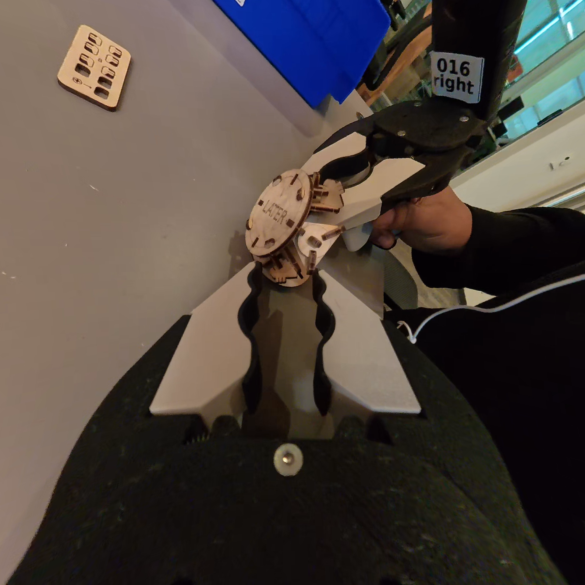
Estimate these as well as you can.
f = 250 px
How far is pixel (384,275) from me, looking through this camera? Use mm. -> approximately 394 millimeters
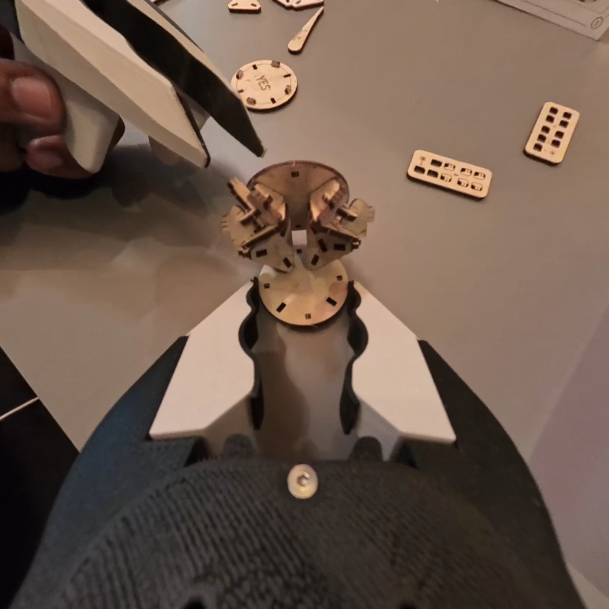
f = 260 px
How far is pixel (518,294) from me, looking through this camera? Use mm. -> approximately 155 millimeters
